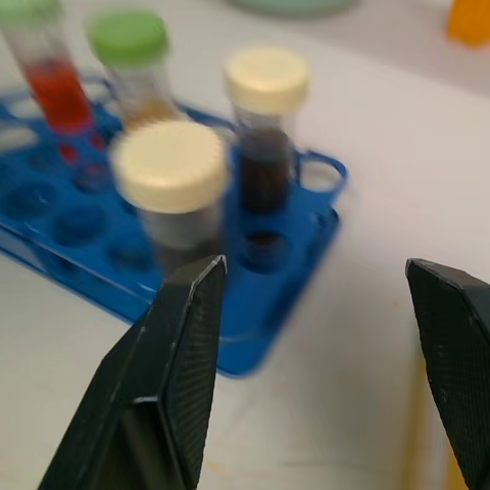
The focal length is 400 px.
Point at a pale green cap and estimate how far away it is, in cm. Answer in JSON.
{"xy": [126, 38], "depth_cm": 17.4}
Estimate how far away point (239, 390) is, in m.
0.197
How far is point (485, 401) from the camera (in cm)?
6.6
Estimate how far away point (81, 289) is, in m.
0.219
